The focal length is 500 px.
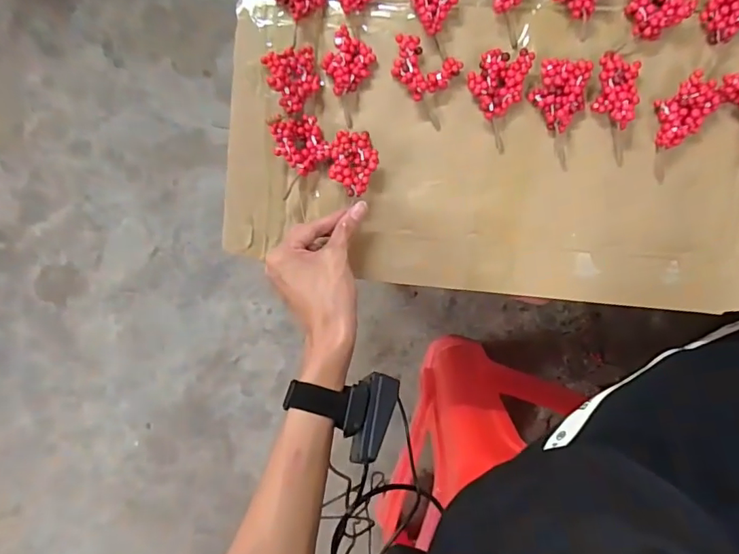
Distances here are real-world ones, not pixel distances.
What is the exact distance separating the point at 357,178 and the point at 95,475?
36.92 inches

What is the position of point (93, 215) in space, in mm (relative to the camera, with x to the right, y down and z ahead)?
(-569, -127, 1051)

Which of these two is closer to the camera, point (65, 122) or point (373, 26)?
point (373, 26)

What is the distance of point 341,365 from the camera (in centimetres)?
40.8

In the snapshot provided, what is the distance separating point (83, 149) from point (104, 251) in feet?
0.688

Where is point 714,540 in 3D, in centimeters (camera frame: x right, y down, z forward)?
(23.7, 18.1, 33.9)

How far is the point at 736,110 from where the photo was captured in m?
0.442

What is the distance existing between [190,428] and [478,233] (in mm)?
805

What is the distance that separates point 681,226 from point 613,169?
83mm

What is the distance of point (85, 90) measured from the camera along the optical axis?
1028mm

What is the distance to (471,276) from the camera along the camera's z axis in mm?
484

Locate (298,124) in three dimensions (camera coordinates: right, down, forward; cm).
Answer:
(-6.7, -14.5, 48.1)

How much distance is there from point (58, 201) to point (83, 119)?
0.177 metres

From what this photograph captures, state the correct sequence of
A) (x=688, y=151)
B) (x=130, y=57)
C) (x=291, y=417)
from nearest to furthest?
(x=291, y=417), (x=688, y=151), (x=130, y=57)

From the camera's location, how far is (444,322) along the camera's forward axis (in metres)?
0.969

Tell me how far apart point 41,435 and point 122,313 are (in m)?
0.314

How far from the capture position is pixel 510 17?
1.547 feet

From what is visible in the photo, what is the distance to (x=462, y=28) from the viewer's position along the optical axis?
47.9 centimetres

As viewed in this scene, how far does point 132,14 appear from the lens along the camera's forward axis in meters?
1.020

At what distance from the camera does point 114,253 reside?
41.75 inches

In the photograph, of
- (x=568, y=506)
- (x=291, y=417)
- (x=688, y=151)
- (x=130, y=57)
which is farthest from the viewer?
(x=130, y=57)

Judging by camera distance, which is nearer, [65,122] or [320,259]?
[320,259]

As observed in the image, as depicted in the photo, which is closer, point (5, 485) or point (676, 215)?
point (676, 215)
